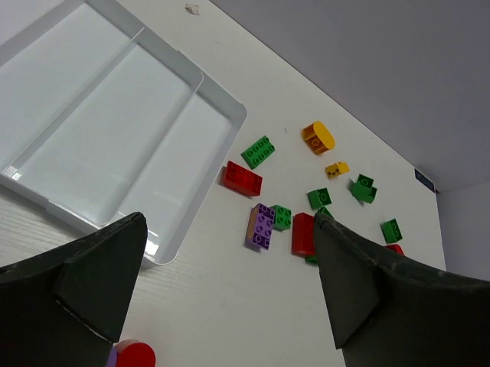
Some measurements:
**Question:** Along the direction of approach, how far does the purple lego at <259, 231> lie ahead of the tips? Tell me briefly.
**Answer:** 14.2 centimetres more.

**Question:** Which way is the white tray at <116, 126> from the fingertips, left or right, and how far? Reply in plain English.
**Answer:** Roughly 14.9 centimetres to the left for the white tray at <116, 126>.

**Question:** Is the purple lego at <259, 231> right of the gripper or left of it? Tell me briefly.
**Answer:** Right.

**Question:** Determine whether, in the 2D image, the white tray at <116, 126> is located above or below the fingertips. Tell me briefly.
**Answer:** In the 2D image, the white tray at <116, 126> is above the fingertips.

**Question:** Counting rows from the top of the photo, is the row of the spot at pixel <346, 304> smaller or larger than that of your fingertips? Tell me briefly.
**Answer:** The row number is larger for the spot at pixel <346, 304>.

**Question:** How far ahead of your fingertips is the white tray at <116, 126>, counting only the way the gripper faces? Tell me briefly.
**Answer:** Roughly 21.1 centimetres ahead of the tips.

